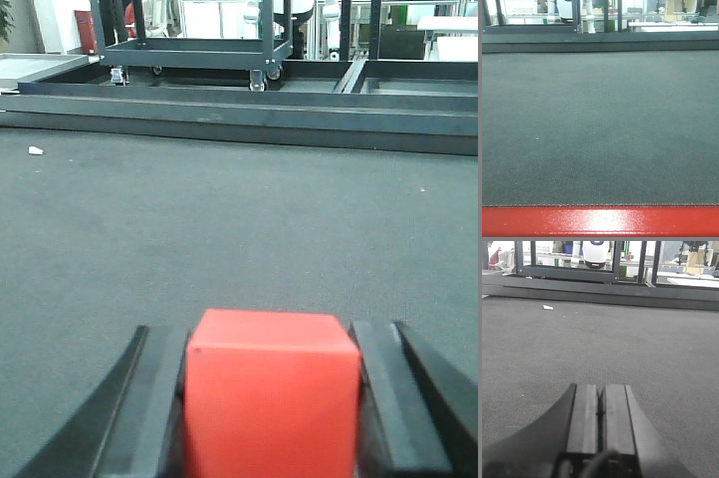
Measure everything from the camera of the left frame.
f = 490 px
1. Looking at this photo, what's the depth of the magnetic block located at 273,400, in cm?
Looks like 9.2 centimetres.
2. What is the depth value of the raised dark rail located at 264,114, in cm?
The raised dark rail located at 264,114 sits about 100.6 centimetres away.
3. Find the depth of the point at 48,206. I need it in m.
Close to 0.842 metres.
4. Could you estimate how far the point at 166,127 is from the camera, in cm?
It's about 109.0 centimetres away.
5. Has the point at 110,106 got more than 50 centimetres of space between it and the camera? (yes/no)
Yes
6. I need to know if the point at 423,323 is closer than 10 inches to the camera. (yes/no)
No
